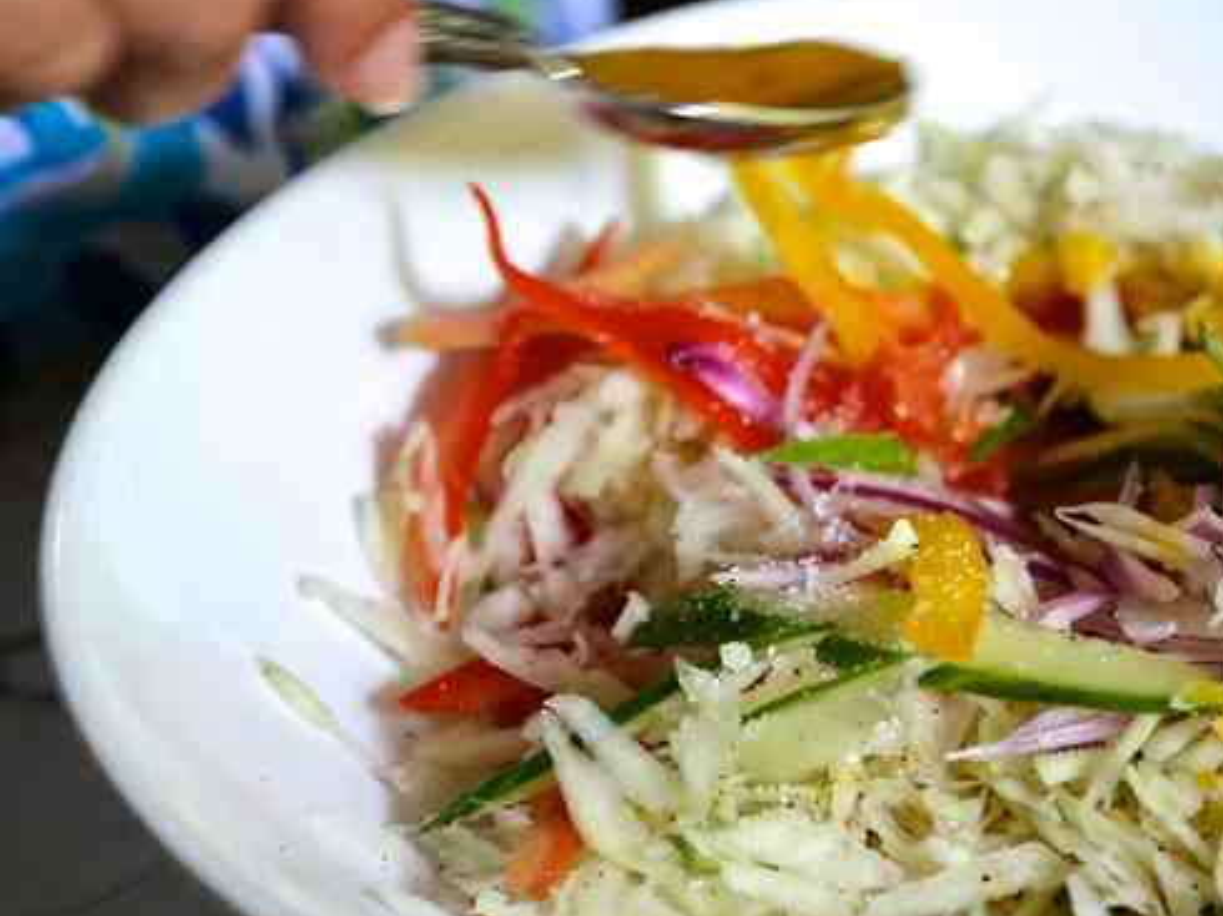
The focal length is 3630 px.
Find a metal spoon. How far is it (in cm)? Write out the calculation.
Location: (690, 86)
Endpoints: (420, 46), (904, 111)
Size in the image = sqrt((904 - 420)^2 + (111 - 46)^2) = 488 px
Actual size ≈ 8.3 cm
Distance = focal length * actual size / size in the image = 3630 * 8.3 / 488 = 61.7 cm
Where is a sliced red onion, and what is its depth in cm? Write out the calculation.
Location: (1052, 735)
Endpoints: (952, 755), (1131, 717)
Size in the image = sqrt((1131 - 952)^2 + (755 - 717)^2) = 183 px
Actual size ≈ 2.7 cm
Distance = focal length * actual size / size in the image = 3630 * 2.7 / 183 = 53.6 cm
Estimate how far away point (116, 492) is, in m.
0.55
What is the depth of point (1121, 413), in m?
0.60
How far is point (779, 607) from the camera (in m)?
0.54
